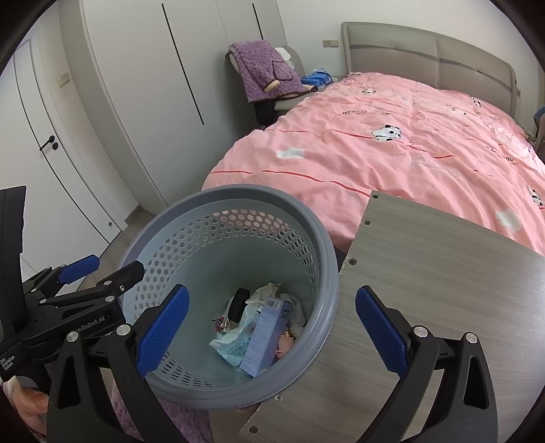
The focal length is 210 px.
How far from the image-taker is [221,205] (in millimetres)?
292

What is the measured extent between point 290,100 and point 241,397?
1.468 meters

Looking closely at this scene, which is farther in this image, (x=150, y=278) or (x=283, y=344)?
(x=283, y=344)

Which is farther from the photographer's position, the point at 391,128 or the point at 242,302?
the point at 391,128

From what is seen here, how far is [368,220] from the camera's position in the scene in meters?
0.228

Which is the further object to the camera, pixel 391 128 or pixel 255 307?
pixel 391 128

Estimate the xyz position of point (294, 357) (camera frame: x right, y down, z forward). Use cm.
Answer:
(1.5, 8.9, 12.4)

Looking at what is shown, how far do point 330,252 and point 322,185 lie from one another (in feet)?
0.830

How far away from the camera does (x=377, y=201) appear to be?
9.54 inches

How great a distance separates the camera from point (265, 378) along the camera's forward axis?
0.117m

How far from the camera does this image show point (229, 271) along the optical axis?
38.0 centimetres

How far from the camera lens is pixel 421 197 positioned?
336 millimetres

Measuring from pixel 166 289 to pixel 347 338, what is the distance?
0.876ft

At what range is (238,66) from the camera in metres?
1.022

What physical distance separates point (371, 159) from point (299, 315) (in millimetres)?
371

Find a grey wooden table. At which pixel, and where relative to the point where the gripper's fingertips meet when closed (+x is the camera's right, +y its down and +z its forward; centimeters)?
(443, 290), offset (16.6, 2.4, 1.9)

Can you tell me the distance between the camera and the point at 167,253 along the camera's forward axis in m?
0.288

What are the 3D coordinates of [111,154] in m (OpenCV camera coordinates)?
(-1.138, -0.518, 1.082)
